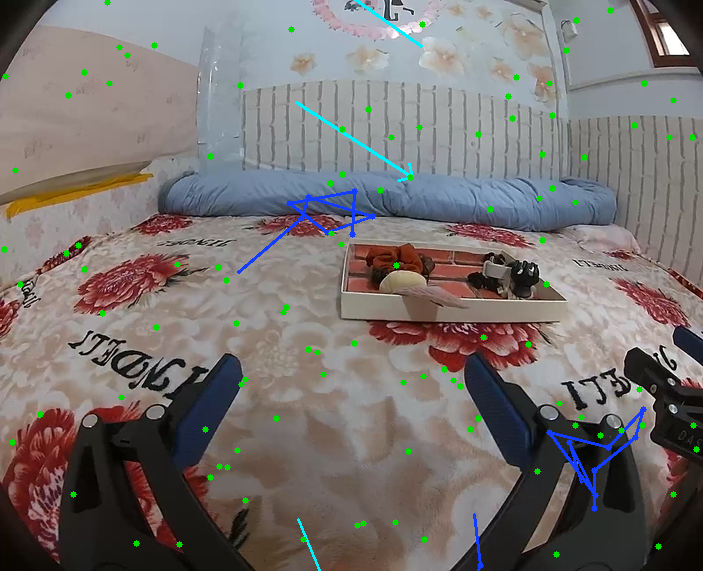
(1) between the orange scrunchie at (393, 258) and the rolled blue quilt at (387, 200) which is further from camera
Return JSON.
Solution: {"result": "rolled blue quilt"}
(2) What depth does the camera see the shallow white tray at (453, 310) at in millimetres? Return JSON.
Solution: {"result_mm": 308}
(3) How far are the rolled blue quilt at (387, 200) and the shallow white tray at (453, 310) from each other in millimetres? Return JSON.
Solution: {"result_mm": 648}
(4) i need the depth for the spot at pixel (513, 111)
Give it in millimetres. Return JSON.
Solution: {"result_mm": 1042}
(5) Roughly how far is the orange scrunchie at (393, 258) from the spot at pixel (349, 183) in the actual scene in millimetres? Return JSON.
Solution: {"result_mm": 586}
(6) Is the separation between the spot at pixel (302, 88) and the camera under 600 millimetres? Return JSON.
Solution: {"result": false}
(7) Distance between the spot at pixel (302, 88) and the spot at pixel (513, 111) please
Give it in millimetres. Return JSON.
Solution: {"result_mm": 1109}
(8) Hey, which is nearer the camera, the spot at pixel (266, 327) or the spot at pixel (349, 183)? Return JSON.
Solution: {"result": "spot at pixel (266, 327)"}
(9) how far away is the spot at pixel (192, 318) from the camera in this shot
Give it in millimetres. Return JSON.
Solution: {"result_mm": 299}
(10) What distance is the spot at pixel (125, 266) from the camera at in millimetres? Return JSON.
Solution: {"result_mm": 460}
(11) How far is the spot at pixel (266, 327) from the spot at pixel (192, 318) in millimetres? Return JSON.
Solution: {"result_mm": 103}
